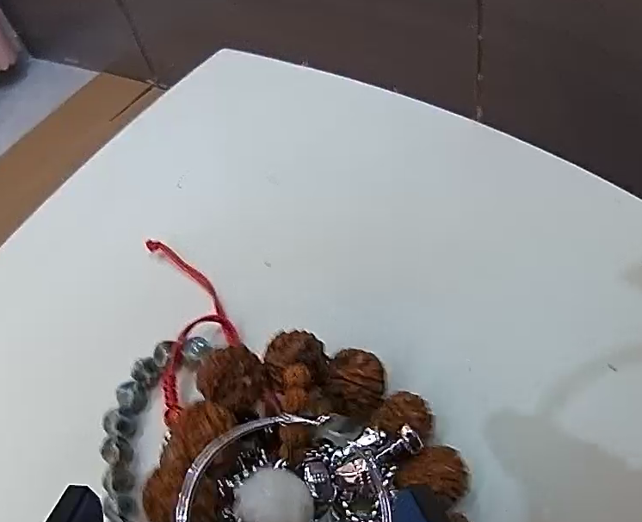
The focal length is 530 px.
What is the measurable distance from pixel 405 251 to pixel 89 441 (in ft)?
0.413

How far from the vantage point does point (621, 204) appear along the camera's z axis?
0.182m

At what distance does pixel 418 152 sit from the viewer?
212mm

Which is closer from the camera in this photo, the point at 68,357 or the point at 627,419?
the point at 627,419

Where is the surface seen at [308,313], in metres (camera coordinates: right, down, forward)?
(-0.004, 0.017, 0.175)

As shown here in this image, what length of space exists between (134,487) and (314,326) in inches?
3.03

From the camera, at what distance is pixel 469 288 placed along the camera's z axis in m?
0.171

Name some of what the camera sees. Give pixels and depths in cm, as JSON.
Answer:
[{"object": "white table", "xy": [542, 238], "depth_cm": 17.8}]

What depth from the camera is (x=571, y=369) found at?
148 millimetres

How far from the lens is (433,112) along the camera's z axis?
226mm

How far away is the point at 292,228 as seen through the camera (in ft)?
0.650

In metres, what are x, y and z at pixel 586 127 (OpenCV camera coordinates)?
(0.306, -0.163, 0.544)

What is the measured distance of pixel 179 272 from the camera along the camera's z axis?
0.194 m

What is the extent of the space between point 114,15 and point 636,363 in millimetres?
1145

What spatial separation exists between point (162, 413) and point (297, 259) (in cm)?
7.1

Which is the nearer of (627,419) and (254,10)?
(627,419)

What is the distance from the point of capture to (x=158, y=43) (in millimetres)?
990
